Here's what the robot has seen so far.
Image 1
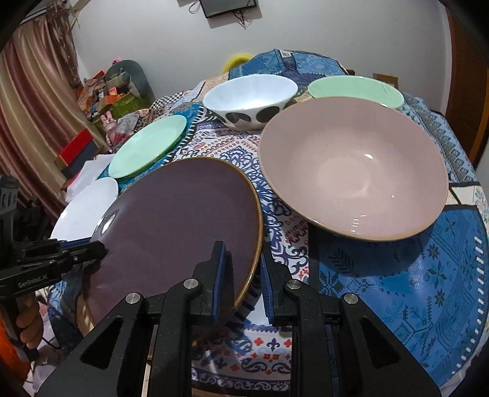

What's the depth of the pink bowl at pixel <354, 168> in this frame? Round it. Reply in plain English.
Estimated at 16 cm.

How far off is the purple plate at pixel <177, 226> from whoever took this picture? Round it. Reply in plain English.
The purple plate at pixel <177, 226> sits about 16 cm away.

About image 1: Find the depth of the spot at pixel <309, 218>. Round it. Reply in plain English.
9 cm, roughly.

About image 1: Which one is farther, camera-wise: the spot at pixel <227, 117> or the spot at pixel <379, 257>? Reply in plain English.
I'd go with the spot at pixel <227, 117>.

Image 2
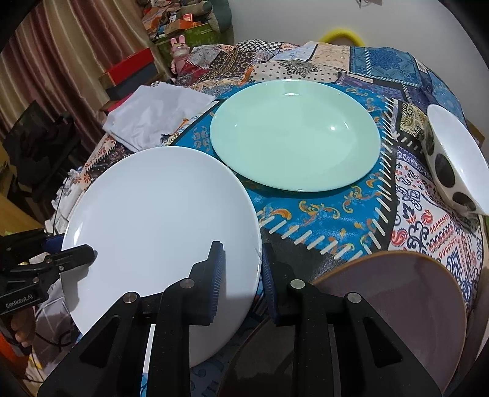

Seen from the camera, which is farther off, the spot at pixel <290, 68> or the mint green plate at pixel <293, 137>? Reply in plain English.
That's the spot at pixel <290, 68>.

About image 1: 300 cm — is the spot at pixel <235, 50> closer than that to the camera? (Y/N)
Y

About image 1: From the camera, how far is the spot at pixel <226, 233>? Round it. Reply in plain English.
About 13 cm.

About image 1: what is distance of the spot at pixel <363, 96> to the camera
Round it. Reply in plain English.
Looks like 22 cm.

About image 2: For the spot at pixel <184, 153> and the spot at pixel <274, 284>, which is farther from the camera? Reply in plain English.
The spot at pixel <184, 153> is the more distant one.

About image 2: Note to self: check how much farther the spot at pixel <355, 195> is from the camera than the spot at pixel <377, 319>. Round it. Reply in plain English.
About 8 cm.

